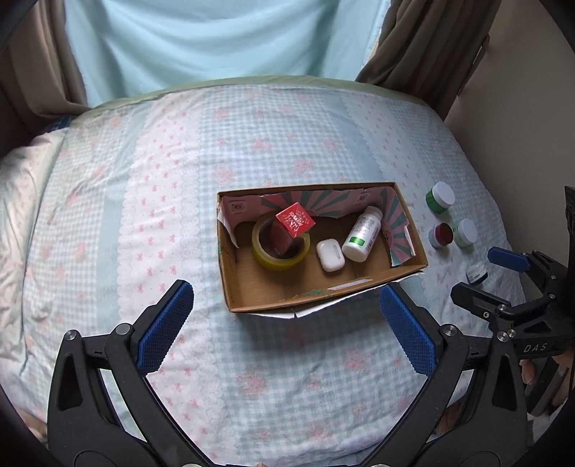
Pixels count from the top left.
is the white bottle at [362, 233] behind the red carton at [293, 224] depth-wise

yep

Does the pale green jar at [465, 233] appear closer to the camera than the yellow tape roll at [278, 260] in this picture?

nope

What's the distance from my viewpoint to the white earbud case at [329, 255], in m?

0.382 meters, roughly.

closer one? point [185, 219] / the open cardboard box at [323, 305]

It looks like the open cardboard box at [323, 305] is nearer.

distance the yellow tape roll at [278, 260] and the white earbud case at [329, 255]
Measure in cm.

That's roughly 9.7 centimeters.

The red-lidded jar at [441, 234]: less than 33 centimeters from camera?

nope

